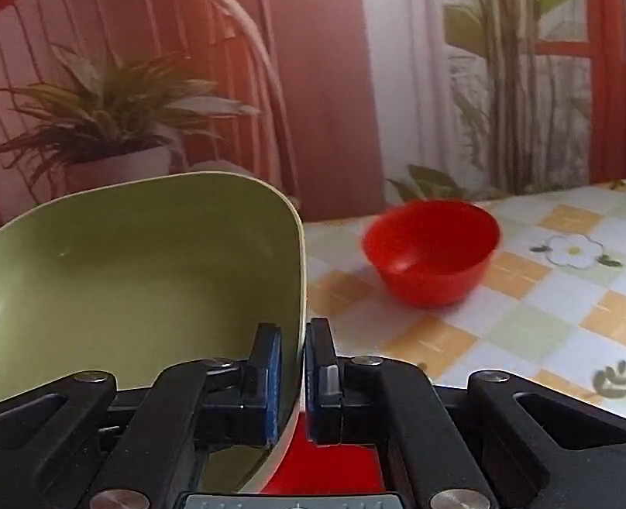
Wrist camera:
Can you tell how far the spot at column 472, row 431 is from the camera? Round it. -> 9 cm
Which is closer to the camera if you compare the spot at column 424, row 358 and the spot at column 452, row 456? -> The spot at column 452, row 456
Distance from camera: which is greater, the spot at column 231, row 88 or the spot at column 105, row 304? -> The spot at column 231, row 88
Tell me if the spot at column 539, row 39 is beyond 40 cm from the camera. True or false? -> True
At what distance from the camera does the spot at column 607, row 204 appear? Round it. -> 55 cm
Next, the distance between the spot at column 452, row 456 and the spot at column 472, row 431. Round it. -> 2 cm
